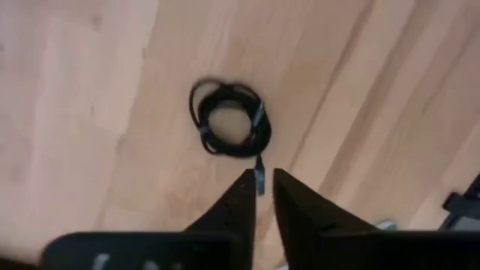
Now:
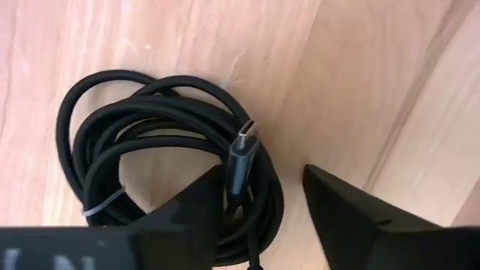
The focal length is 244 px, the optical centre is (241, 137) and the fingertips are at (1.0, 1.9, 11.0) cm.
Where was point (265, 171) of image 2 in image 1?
[265, 119]
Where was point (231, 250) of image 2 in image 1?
[252, 150]
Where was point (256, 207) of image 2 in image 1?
[263, 132]
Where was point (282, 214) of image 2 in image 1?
[270, 136]
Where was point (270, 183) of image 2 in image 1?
[267, 125]
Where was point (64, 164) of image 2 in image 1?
[191, 117]
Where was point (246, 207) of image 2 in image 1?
[256, 133]
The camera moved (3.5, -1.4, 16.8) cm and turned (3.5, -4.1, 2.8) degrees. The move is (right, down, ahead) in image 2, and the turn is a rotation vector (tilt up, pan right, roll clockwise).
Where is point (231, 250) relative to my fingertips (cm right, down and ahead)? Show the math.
In image 1: (252, 150)
Lens distortion: small
With the camera's turn undone = (252, 150) rotated by (-3.5, 4.1, -2.8) degrees = (271, 164)
Disparity in y = 164 - 250 = -86 px
Pixels from centre = 164 - 137 = 27 px
Depth = (focal length × move down - pixels from centre × move ahead) / disparity = (244 × (-1.4) - 27 × 16.8) / (-86) = (-341.6 - 453.6) / (-86) = -795.2 / (-86) = 9.2 cm
Right of the camera = (x - centre x) × depth / focal length = (231 - 241) × 9.2 / 244 = -0.4 cm
Down from the camera = (y - centre y) × depth / focal length = (250 - 137) × 9.2 / 244 = 4.3 cm
Offset = (right, down, depth) - fingertips = (-0.4, 4.3, 9.2) - (1.0, 1.9, 11.0) = (-1.4, 2.4, -1.8) cm
Between the fingers? maybe
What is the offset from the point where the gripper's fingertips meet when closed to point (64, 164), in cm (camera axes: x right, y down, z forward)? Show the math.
In image 1: (191, 117)
Lens distortion: small
With the camera's turn undone = (191, 117) rotated by (-3.5, 4.1, -2.8) degrees = (209, 134)
Disparity in x = 209 - 64 = 145 px
Pixels from centre = 209 - 241 = -32 px
Depth = (focal length × move right - pixels from centre × move ahead) / disparity = (244 × 3.5 - (-32) × 16.8) / 145 = (854 - (-537.6)) / 145 = 1391.6 / 145 = 9.6 cm
Right of the camera = (x - centre x) × depth / focal length = (64 - 241) × 9.6 / 244 = -7.0 cm
Down from the camera = (y - centre y) × depth / focal length = (164 - 137) × 9.6 / 244 = 1.1 cm
Offset = (right, down, depth) - fingertips = (-7.0, 1.1, 9.6) - (1.0, 1.9, 11.0) = (-8.0, -0.8, -1.4) cm
Between the fingers? no
